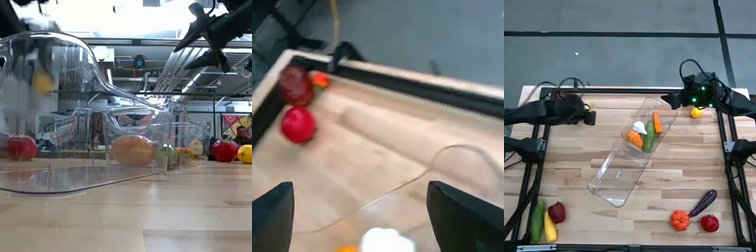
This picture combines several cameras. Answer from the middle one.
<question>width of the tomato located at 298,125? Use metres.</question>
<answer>0.070 m</answer>
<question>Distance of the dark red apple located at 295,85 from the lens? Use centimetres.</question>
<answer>59.7 cm</answer>
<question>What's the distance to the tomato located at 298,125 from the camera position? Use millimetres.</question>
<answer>536 mm</answer>
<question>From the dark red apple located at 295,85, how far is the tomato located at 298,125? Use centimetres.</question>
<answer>10.7 cm</answer>
